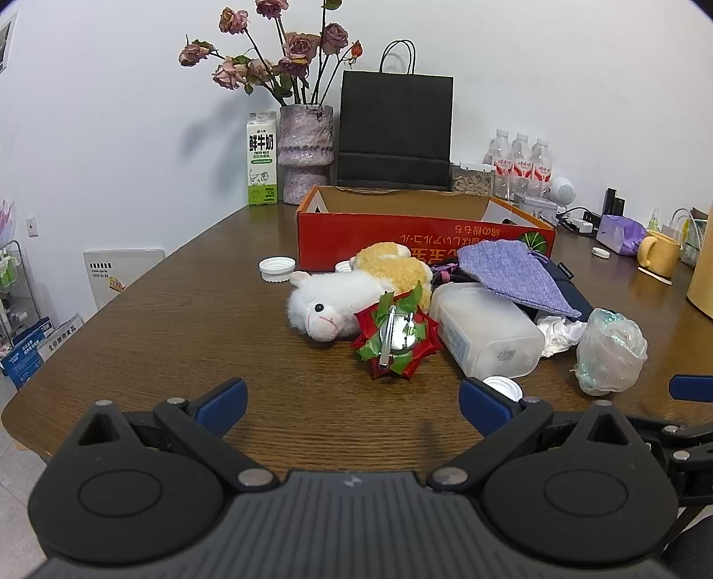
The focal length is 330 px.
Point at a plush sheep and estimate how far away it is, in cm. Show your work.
Pixel: (323, 304)
Edges: (288, 314), (429, 269)
Apparent size = √((429 - 288)² + (314 - 269)²) = 148 px
Actual size ≈ 12.2 cm
Distance = focal length × actual size / apparent size = 330 × 12.2 / 148 = 27.2 cm
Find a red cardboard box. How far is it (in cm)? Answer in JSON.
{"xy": [340, 222], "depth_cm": 36.7}
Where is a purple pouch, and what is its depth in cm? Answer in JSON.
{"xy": [622, 234], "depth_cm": 55.7}
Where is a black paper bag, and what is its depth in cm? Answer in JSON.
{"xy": [395, 119], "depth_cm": 67.2}
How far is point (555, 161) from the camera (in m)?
0.767
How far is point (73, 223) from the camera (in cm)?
92.5
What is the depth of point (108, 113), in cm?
75.0
